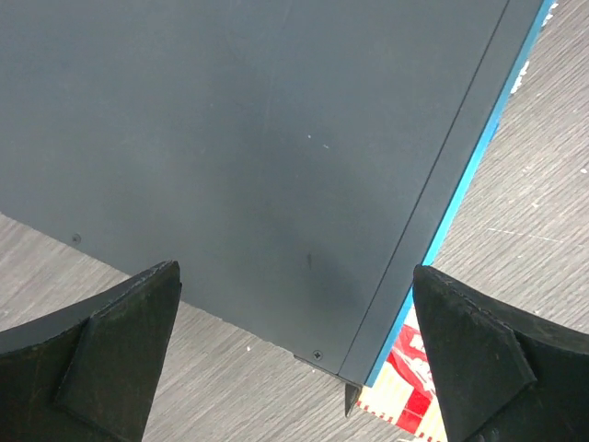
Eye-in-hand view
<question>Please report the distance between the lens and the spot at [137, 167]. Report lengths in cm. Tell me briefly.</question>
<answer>Estimated at 22.4cm.</answer>
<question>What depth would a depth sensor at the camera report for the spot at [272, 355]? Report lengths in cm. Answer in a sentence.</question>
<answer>That's 26.3cm.</answer>
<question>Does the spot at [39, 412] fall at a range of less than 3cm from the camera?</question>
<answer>no</answer>
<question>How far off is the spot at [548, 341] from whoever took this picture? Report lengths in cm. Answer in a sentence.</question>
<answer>I'd estimate 7.4cm.</answer>
